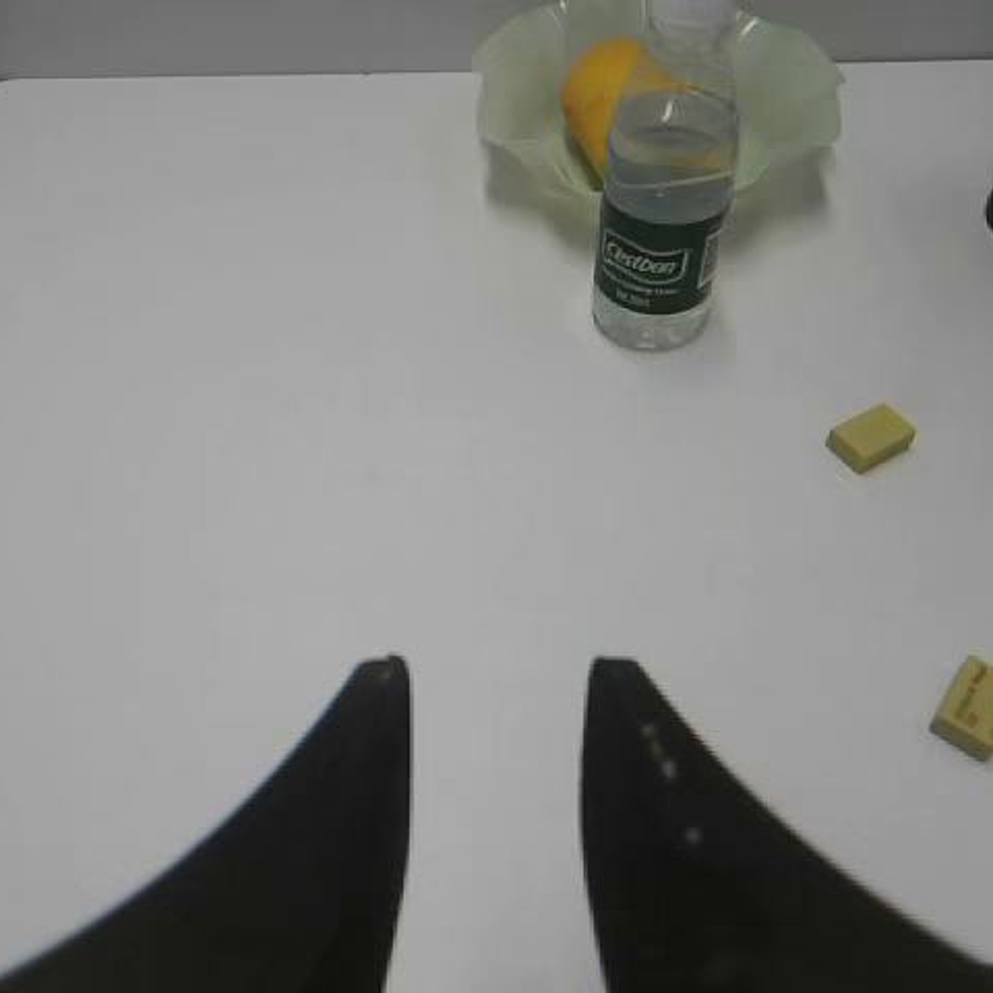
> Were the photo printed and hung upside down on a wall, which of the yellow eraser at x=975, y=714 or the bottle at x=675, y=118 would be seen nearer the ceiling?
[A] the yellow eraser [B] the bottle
[A]
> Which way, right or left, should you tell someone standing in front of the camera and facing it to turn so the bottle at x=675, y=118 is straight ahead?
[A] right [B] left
[B]
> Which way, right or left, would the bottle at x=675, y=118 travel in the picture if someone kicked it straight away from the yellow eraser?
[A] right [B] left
[B]
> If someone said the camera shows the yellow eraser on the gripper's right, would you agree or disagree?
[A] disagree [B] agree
[B]
